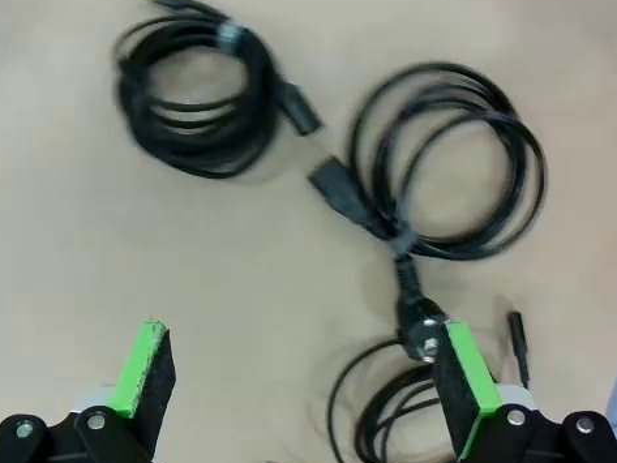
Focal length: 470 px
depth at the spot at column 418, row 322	29 cm
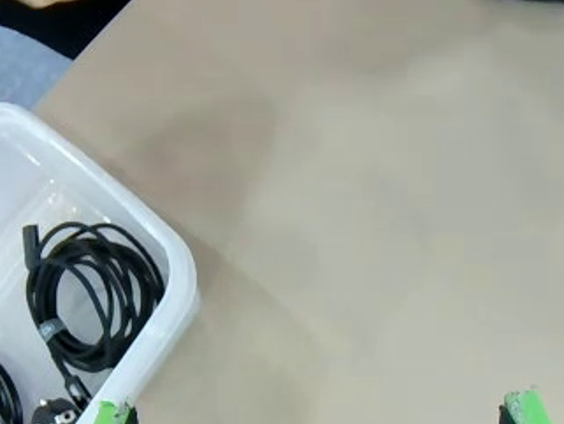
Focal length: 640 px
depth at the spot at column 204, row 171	50 cm
